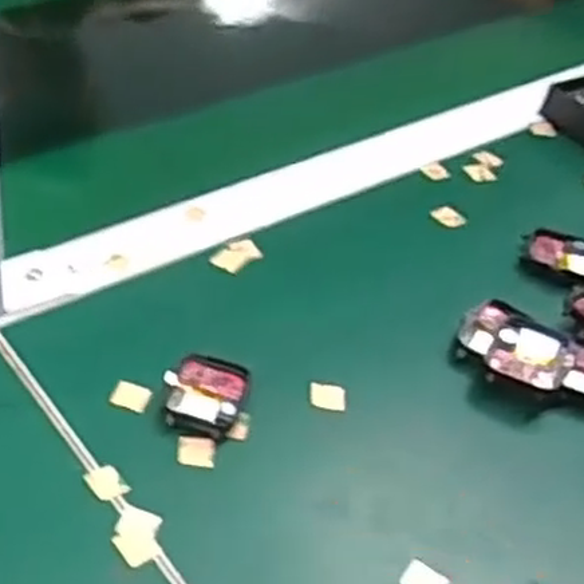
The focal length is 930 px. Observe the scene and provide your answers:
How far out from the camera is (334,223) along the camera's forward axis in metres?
0.575

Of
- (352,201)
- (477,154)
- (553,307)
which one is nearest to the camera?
(553,307)

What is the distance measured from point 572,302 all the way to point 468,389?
8.8 cm

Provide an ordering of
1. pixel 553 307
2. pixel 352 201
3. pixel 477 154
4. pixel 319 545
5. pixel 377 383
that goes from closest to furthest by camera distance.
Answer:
pixel 319 545 < pixel 377 383 < pixel 553 307 < pixel 352 201 < pixel 477 154

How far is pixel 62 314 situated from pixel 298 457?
5.72 inches

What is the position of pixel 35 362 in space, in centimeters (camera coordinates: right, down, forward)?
(-12.8, 3.5, 45.0)

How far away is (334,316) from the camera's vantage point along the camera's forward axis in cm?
51.6

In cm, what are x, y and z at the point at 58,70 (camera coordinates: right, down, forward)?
(-30.4, -28.8, 118.3)

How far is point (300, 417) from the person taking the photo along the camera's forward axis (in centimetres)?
45.5

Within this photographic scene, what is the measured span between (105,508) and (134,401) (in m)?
0.064

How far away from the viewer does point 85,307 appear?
48.5 centimetres

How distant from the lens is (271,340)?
49.5cm

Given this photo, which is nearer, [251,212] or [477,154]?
[251,212]

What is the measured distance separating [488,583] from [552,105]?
0.415 m

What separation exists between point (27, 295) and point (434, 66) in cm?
46.5

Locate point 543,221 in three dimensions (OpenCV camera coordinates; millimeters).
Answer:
(152, -43, 616)

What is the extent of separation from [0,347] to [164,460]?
10.6 cm

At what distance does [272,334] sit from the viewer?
0.499 m

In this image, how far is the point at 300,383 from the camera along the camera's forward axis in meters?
0.473

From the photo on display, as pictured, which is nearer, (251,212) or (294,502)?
(294,502)

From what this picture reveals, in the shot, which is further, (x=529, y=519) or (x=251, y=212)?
(x=251, y=212)

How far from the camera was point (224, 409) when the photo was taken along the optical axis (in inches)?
17.35

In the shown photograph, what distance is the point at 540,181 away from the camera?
2.119 feet
